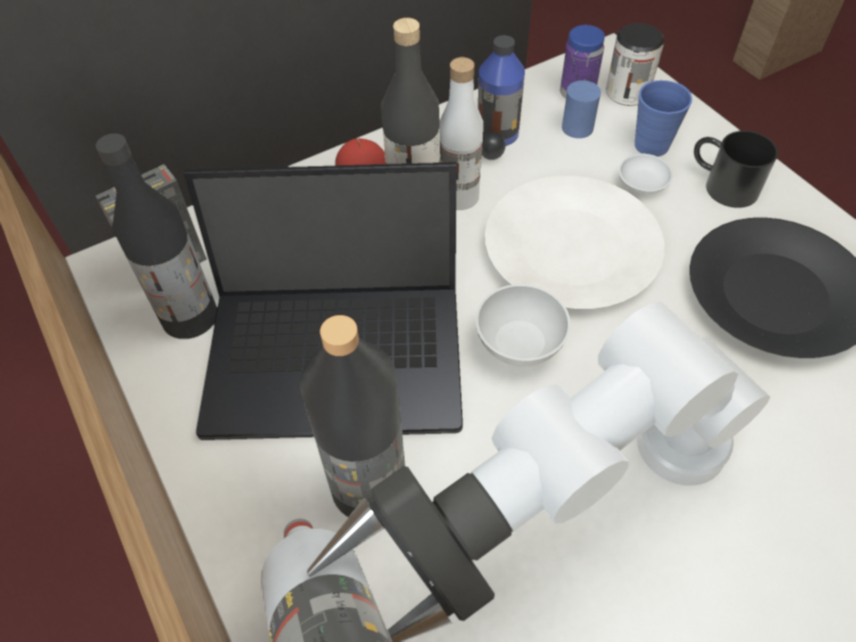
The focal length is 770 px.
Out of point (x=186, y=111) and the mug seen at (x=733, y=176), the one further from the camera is point (x=186, y=111).
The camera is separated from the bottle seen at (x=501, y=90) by 44.5 inches.
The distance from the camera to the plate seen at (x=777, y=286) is 40.9 inches.
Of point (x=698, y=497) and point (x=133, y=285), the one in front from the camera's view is point (x=698, y=497).
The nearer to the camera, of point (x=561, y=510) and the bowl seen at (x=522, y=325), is point (x=561, y=510).
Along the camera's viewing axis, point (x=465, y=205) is 44.6 inches out.
